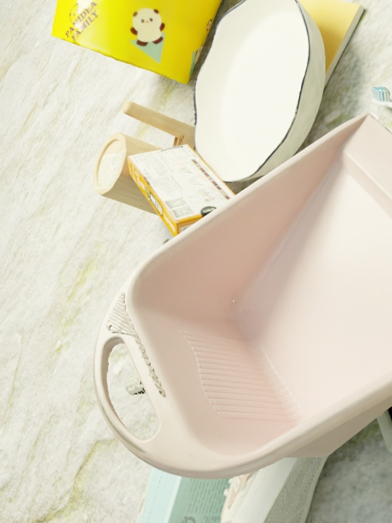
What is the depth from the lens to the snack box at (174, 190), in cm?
72.0
